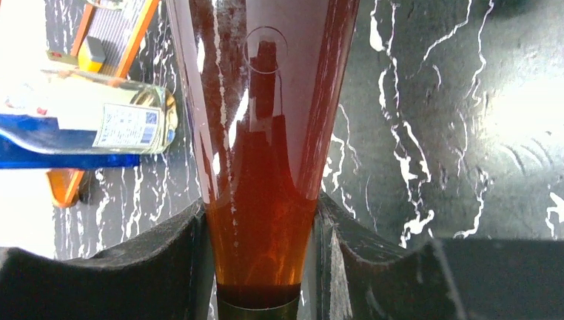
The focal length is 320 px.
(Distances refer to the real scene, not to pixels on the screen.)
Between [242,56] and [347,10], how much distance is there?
0.03 meters

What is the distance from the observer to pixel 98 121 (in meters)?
0.32

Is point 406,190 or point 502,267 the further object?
point 406,190

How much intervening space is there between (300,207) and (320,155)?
1.9cm

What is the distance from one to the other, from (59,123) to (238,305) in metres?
0.29

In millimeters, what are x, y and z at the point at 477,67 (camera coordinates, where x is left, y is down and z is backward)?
(-121, -57, -196)

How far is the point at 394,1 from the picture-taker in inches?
8.98

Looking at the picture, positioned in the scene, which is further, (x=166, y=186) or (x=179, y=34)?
(x=166, y=186)

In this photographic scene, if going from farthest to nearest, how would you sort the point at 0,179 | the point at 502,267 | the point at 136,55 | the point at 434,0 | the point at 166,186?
1. the point at 0,179
2. the point at 136,55
3. the point at 166,186
4. the point at 434,0
5. the point at 502,267

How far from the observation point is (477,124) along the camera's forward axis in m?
0.20

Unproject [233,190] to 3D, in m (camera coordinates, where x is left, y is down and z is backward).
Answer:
(0.015, 0.009, -0.102)

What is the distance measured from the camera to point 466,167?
7.86 inches

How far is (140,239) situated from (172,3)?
0.218ft

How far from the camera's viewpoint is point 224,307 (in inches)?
4.78

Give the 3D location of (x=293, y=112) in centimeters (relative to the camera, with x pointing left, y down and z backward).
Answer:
(-0.3, -1.4, -9.3)

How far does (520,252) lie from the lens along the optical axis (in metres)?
0.03

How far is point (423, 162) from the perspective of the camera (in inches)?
8.50

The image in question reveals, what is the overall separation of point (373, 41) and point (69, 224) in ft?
2.17

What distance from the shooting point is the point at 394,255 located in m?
0.07

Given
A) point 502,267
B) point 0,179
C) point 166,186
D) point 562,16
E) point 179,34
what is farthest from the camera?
point 0,179

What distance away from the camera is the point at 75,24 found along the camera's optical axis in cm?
60.9

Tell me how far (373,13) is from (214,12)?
0.623 feet

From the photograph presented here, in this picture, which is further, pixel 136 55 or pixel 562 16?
pixel 136 55
